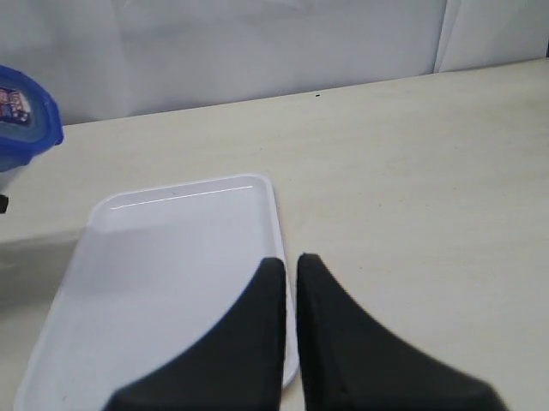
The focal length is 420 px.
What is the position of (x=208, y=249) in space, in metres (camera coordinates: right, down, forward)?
(-0.061, 0.057, 0.397)

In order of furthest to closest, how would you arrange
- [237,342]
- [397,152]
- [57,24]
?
[57,24]
[397,152]
[237,342]

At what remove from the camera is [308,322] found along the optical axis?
0.295ft

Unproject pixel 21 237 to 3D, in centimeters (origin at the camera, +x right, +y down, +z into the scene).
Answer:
(-26.8, 5.2, 45.4)

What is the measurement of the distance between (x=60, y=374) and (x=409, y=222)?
1.017 feet

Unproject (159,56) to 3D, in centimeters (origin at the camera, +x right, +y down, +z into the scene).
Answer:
(-17.3, -20.2, 64.9)

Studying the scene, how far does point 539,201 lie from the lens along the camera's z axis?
39.7cm

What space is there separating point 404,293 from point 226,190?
8.95 inches

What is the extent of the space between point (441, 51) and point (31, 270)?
0.623 m

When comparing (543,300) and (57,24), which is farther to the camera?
(57,24)

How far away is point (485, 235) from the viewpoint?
36.8cm

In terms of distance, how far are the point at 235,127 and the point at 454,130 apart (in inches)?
11.48

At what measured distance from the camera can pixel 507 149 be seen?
1.560ft

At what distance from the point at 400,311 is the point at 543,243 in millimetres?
143

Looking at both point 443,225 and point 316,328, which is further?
point 443,225

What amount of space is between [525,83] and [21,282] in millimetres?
674

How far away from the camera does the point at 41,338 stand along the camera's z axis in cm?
32.9

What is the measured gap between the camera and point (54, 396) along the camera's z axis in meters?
0.293

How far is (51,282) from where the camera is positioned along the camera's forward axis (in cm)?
39.0

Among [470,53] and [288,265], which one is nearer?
[288,265]

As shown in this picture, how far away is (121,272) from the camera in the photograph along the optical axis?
1.271 ft

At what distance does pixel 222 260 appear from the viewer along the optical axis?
383 millimetres

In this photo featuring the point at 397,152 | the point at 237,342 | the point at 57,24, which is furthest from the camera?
the point at 57,24
